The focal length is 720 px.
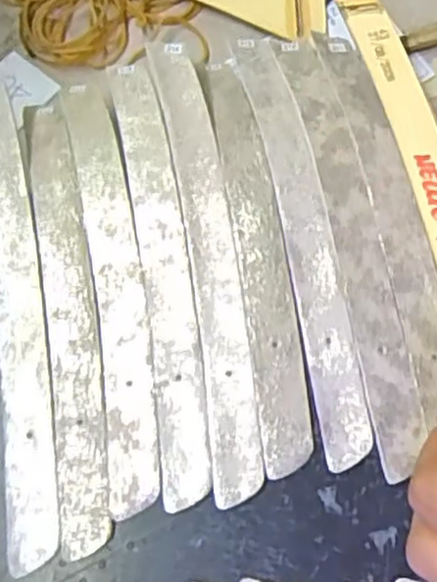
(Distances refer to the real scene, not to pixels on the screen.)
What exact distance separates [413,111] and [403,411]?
0.392 feet

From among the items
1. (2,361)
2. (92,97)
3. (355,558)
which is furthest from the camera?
(92,97)

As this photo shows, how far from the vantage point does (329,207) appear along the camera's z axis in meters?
0.28

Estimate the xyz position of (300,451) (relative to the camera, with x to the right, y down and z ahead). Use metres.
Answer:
(0.029, 0.057, 0.257)

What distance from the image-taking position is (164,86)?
304 millimetres

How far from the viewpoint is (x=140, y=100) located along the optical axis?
1.014ft

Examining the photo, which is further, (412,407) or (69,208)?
(69,208)

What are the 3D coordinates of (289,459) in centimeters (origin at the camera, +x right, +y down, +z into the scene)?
(2.6, 6.0, 25.7)

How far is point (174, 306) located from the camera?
273 millimetres

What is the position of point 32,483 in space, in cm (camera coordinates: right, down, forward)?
(-6.6, 6.8, 26.1)

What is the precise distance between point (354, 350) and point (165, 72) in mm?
144

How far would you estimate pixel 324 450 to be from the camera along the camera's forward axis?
0.26 m

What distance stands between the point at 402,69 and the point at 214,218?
100 millimetres

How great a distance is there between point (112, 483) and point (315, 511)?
0.07m

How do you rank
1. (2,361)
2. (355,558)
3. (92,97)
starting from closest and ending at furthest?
(355,558)
(2,361)
(92,97)

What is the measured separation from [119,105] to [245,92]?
55mm

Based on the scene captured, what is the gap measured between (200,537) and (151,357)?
0.07m

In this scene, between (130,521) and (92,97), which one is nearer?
(130,521)

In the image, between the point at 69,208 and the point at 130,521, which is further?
the point at 69,208

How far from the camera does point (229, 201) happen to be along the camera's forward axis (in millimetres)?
281

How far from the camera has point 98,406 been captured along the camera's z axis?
266mm

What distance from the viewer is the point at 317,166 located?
282 mm

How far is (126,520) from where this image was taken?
0.26 m
